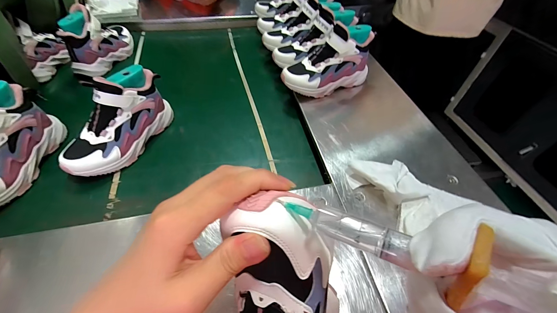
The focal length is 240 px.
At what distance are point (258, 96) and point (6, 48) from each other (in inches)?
21.47

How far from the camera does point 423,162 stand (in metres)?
0.52

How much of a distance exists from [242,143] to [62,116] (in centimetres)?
58.0

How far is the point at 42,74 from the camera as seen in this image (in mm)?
652

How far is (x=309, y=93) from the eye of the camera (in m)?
0.60

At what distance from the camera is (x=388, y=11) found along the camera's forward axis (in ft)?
3.95

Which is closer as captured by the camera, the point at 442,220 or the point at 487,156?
the point at 442,220

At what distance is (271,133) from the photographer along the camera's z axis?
0.58 metres

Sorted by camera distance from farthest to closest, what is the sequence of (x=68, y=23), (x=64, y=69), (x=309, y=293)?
(x=64, y=69) → (x=68, y=23) → (x=309, y=293)

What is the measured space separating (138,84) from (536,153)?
1700mm

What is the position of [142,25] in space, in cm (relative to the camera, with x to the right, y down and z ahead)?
(-48.7, -46.9, 87.6)

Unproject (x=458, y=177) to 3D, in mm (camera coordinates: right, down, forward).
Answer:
(349, 41, 474)

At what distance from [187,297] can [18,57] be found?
28.26 inches

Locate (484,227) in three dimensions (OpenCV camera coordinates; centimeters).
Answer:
(8.9, 3.1, 10.6)

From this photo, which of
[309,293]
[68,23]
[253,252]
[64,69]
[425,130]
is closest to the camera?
[253,252]

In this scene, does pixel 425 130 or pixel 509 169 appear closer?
pixel 425 130

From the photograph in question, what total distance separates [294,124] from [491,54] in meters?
1.43

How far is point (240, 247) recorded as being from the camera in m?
0.15

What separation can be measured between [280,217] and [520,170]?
5.501 ft

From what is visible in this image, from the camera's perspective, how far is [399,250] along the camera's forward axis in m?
0.12

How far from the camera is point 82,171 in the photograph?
1.460 ft

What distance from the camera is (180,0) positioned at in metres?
0.98
